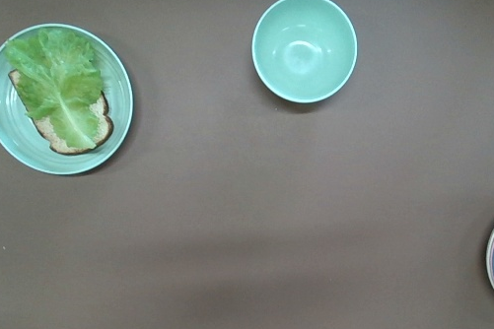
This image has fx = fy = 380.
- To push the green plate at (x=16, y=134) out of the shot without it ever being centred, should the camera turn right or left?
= right
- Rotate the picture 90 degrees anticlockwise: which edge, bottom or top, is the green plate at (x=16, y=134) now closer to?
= bottom
